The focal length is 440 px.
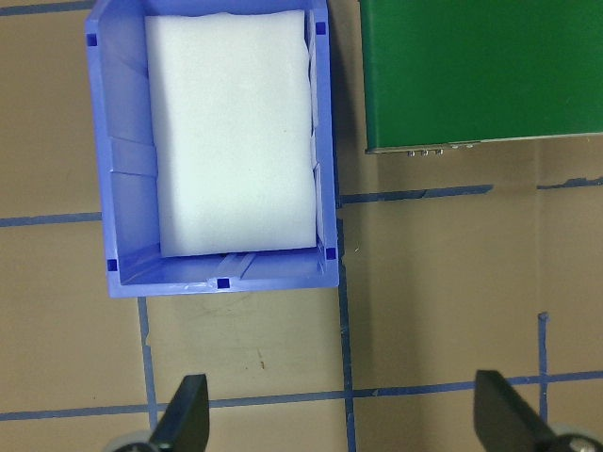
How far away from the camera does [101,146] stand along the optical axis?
1.228 feet

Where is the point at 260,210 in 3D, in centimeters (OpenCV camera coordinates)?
(-4.9, -1.8, 48.1)

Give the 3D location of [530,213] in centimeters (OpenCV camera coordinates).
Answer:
(26.8, -1.6, 51.7)

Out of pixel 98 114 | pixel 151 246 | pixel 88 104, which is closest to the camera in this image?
pixel 98 114

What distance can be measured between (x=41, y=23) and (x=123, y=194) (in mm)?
263

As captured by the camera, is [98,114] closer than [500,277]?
Yes

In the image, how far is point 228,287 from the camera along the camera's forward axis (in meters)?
0.38

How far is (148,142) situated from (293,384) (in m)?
0.33

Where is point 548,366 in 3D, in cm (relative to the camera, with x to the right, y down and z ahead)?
(30.0, 17.3, 53.6)

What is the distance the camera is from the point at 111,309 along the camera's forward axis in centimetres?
52.9

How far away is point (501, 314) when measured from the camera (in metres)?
0.53

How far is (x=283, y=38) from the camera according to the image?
0.47 m

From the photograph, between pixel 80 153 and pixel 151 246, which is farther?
pixel 80 153

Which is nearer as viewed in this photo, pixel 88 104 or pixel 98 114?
pixel 98 114

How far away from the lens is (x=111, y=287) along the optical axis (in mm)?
382

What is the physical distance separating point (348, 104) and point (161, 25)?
0.719 feet

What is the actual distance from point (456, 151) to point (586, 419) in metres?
0.38

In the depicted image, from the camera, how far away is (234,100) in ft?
1.55

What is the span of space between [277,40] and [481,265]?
35.0 cm

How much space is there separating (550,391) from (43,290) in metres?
0.63

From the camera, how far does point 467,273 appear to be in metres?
0.52

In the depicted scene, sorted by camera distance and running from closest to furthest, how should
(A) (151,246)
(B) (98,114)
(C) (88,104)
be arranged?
(B) (98,114) < (A) (151,246) < (C) (88,104)

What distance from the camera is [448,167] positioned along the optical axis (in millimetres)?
512
